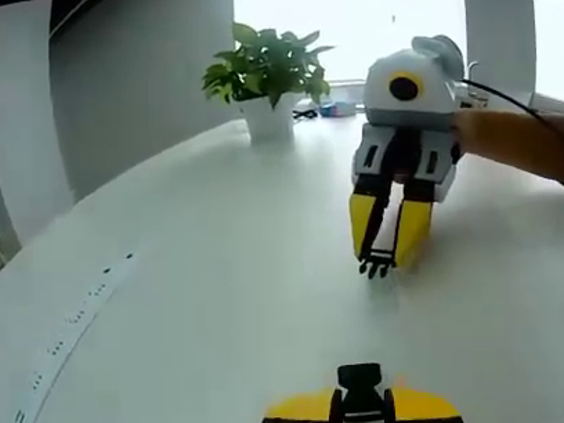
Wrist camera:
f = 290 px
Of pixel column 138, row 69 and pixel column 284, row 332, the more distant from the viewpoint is pixel column 138, row 69.
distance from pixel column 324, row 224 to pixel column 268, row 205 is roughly 4 in
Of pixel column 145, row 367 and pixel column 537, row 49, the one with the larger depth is pixel column 537, row 49.
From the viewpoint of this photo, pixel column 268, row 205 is 15 in away.
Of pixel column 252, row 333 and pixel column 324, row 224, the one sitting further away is pixel column 324, row 224.
